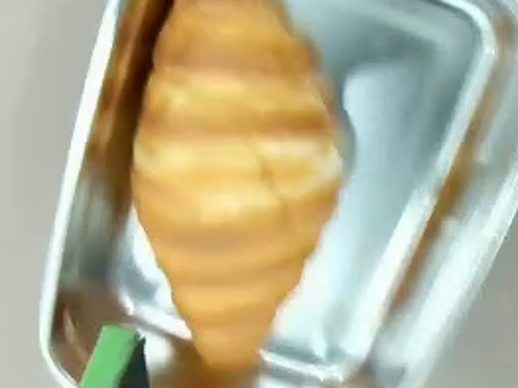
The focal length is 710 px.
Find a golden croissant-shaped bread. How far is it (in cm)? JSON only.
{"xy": [233, 160], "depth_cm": 21.6}
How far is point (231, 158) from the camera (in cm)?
21.6
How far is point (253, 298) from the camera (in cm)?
23.9
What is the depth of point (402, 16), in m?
0.240
